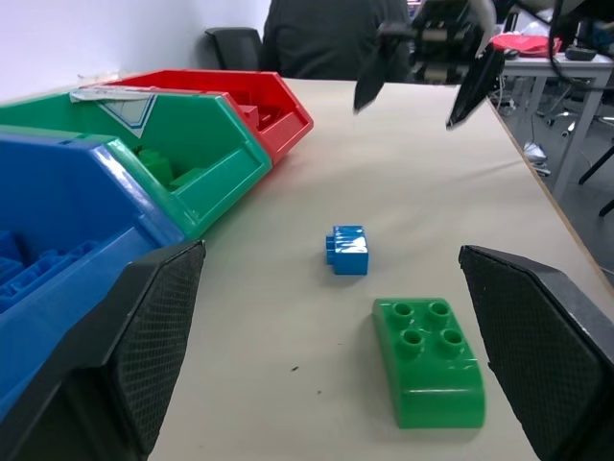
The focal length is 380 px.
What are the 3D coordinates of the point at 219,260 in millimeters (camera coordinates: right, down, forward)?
(-53, 17, 231)

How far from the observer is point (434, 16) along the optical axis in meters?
0.287

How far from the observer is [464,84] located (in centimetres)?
29.7

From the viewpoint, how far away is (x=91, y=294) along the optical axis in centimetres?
14.6

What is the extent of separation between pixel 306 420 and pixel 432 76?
0.947 feet

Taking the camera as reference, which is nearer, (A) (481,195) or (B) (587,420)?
(B) (587,420)

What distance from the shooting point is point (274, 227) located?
26.4cm

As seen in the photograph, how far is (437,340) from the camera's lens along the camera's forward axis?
15.0 cm

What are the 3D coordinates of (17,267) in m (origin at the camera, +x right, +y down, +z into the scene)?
(-0.137, 0.017, 0.178)

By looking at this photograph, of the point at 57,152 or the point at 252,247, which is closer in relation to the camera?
the point at 57,152

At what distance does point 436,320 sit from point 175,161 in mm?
236

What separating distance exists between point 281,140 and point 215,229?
0.106m

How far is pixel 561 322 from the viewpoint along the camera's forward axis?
6.4 cm

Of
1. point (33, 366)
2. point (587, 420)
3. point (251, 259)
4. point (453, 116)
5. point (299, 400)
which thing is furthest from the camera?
point (453, 116)

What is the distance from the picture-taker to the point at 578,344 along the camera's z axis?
2.38 inches

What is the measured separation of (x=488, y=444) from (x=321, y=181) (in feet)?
0.762

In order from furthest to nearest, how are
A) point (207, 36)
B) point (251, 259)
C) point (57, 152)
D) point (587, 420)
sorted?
point (207, 36), point (251, 259), point (57, 152), point (587, 420)

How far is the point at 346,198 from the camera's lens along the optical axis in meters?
0.301

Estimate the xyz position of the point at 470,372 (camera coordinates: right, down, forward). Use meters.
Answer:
(0.061, 0.052, 0.138)

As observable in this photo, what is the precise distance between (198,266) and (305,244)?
14.9 centimetres

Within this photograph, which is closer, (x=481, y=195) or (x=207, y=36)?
(x=481, y=195)

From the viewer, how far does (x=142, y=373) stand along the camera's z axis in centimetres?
6.4

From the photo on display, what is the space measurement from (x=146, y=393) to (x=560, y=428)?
0.234 ft
